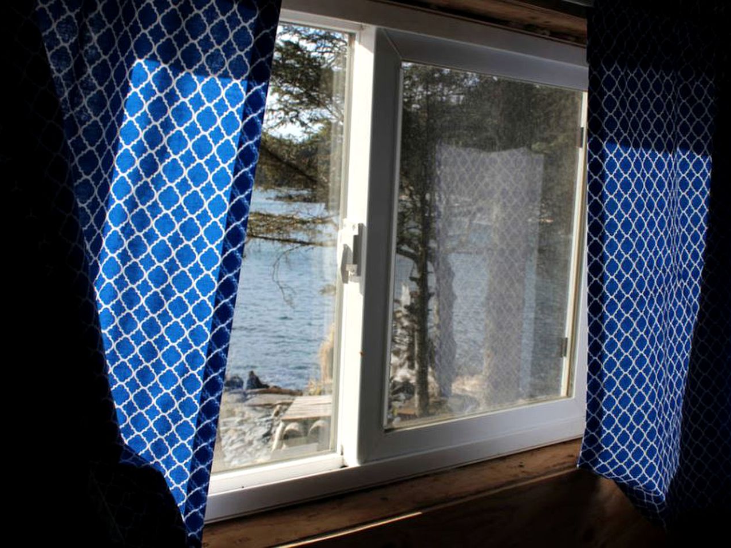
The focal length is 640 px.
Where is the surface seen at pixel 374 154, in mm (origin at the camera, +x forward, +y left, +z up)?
(1397, -19, 260)

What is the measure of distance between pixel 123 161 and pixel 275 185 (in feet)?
1.31

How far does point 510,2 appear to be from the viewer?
4.72ft

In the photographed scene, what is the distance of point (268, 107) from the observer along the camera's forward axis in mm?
1327

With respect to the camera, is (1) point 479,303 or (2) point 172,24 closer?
(2) point 172,24

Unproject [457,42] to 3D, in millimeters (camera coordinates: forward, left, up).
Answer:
(1482, -212, 537)

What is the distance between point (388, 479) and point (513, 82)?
103cm

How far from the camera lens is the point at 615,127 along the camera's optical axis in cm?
141

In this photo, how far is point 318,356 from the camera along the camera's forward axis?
144cm

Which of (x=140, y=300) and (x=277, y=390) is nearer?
(x=140, y=300)

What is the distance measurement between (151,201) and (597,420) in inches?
42.5

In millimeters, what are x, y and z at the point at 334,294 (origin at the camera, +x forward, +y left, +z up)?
(1451, 71, -46)

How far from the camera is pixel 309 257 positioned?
141 centimetres

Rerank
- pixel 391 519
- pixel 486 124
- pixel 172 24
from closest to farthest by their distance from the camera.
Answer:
pixel 172 24 < pixel 391 519 < pixel 486 124

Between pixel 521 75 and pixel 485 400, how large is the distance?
0.84 meters

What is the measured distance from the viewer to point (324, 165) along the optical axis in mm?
1408

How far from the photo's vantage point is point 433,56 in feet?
4.77

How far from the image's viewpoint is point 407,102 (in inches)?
57.5

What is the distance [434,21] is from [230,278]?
784 millimetres

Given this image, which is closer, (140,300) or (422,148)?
(140,300)

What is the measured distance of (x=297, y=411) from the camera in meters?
1.41

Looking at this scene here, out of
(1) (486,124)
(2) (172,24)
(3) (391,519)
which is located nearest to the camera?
(2) (172,24)

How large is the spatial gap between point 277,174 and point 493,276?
0.63 metres
